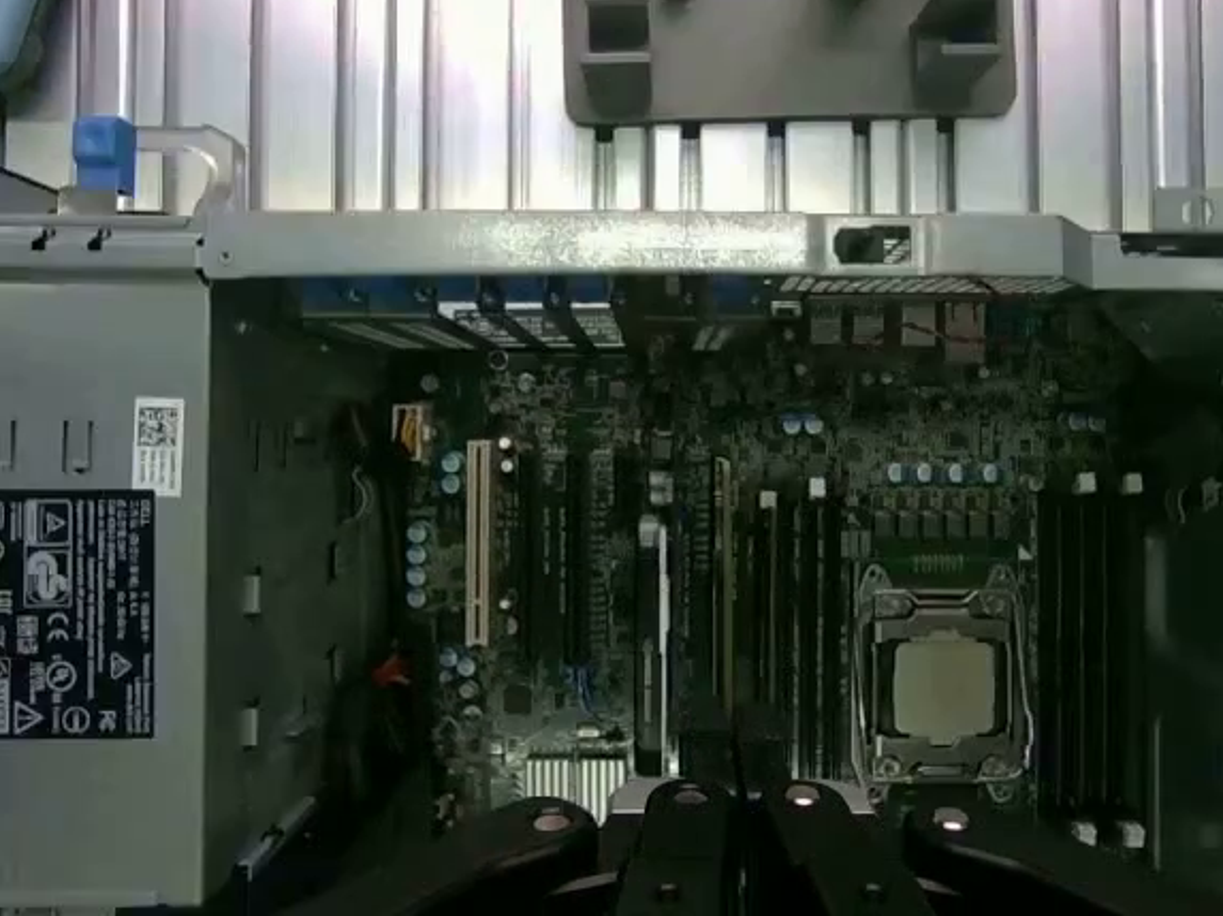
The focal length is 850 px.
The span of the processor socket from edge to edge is 0.07 m.
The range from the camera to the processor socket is 0.36 m.
